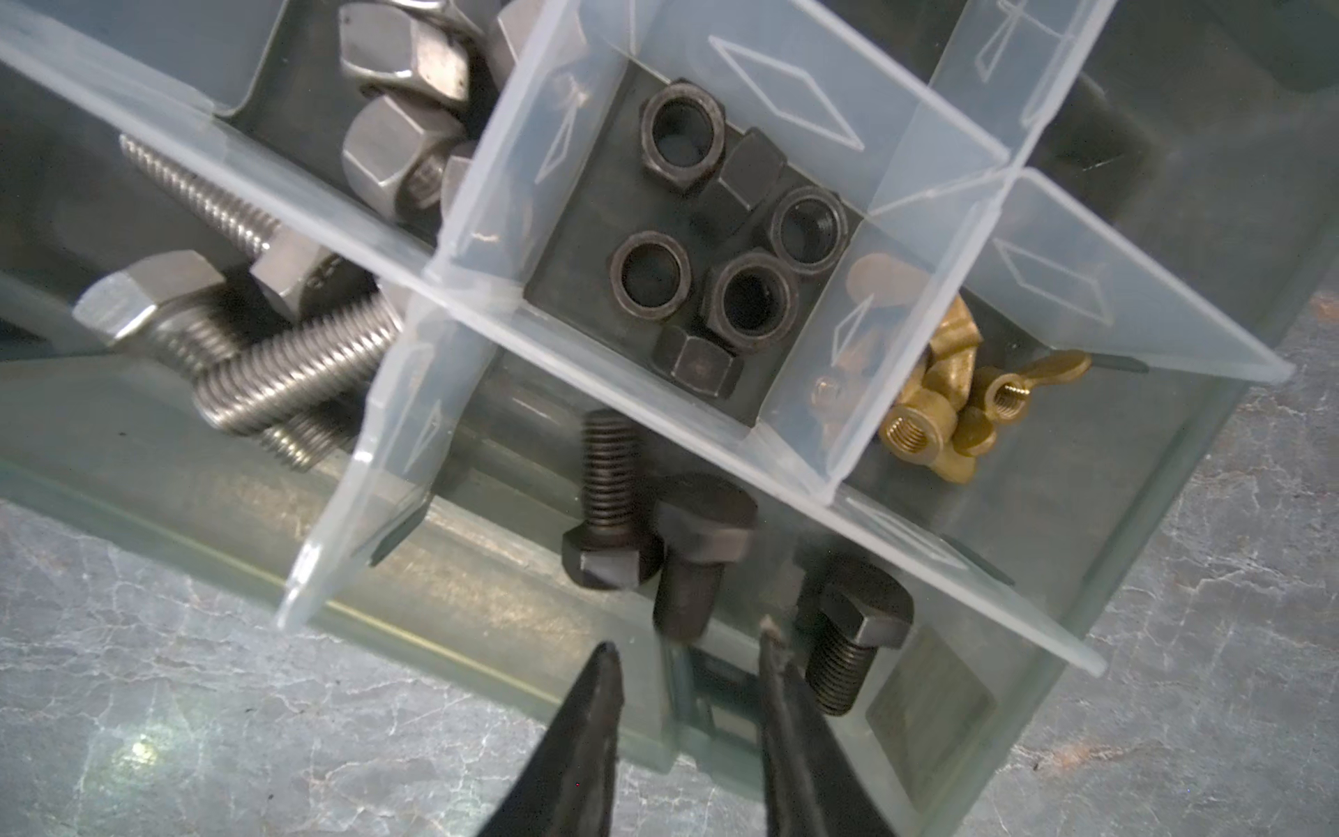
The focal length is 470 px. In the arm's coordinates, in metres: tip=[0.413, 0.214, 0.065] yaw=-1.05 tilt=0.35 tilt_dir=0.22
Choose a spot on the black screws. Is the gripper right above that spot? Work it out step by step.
Black screws: pixel (617, 521)
Spot straight below the gripper: (687, 608)
Offset right in the image ≈ -0.018 m
Offset up in the image ≈ 0.019 m
Image right, in the arm's axes = (cos(yaw), sin(yaw)) = (cos(-1.05), sin(-1.05)) = (0.498, -0.867)
Image up, in the arm's axes = (-sin(yaw), cos(yaw)) = (0.867, 0.498)
Move = offset right × image right + offset up × image up = -0.018 × (0.498, -0.867) + 0.019 × (0.867, 0.498) = (0.008, 0.025) m
New position = tip + move = (0.413, 0.214) + (0.008, 0.025) = (0.421, 0.239) m
Length of the move = √(0.008² + 0.025²) = 0.026 m
Lined up (within 0.02 m)? 0.026 ≥ 0.02, so no
